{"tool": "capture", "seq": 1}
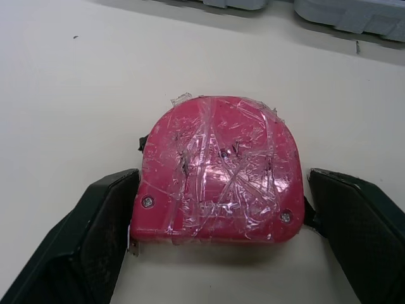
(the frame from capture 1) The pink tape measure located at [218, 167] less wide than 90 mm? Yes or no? yes
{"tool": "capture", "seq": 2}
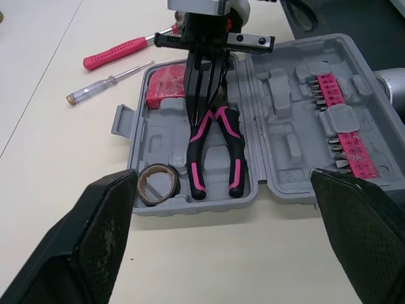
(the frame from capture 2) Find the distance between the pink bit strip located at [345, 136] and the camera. 215 mm
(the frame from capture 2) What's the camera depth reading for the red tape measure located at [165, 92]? 283 mm
